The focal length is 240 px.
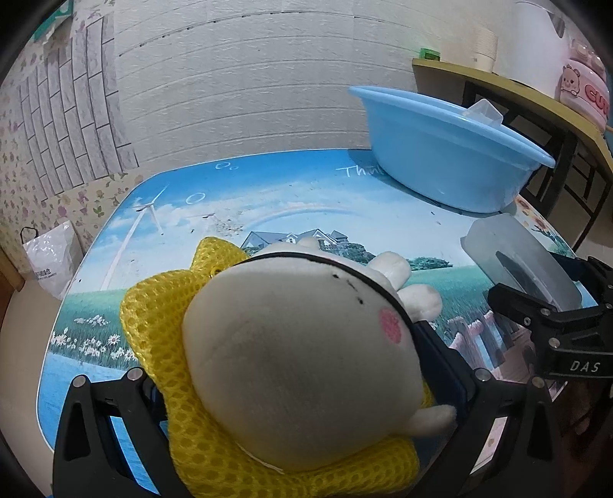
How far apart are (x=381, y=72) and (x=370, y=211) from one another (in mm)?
612

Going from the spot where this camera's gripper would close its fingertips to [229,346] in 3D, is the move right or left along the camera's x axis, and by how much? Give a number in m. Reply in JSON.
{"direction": "left", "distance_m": 0.020}

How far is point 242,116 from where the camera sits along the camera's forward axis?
564 mm

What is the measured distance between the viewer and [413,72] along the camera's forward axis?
1.652 feet

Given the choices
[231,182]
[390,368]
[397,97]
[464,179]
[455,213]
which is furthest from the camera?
[231,182]

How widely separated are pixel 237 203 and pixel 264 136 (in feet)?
1.72

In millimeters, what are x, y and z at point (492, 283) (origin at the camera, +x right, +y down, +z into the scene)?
(137, 20, 134)

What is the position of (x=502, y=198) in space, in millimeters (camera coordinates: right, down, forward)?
(191, -57, 168)

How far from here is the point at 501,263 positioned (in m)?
0.15

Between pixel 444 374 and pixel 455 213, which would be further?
pixel 455 213

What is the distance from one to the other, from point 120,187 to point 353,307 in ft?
2.99

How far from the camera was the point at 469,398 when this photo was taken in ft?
0.18

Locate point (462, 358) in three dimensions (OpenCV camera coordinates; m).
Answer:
(0.059, 0.039, 0.070)

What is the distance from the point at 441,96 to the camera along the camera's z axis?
0.56 meters

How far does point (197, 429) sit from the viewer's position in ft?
0.15

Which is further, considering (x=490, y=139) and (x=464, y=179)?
(x=464, y=179)

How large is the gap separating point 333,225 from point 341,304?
121 millimetres

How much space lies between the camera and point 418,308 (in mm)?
102

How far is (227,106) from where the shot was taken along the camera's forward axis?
1.754 ft

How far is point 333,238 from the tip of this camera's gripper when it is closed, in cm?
6.3

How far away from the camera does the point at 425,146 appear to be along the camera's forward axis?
0.536 ft

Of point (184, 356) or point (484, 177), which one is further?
point (484, 177)

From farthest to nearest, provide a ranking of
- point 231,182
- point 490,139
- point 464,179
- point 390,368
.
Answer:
point 231,182
point 464,179
point 490,139
point 390,368

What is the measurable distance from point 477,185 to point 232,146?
65.6 centimetres

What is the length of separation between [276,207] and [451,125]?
157mm

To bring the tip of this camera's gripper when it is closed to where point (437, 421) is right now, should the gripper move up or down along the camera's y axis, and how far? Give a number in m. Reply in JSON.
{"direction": "down", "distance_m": 0.021}

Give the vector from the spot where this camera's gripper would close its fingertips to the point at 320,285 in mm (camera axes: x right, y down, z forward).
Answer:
(4, -26, -63)
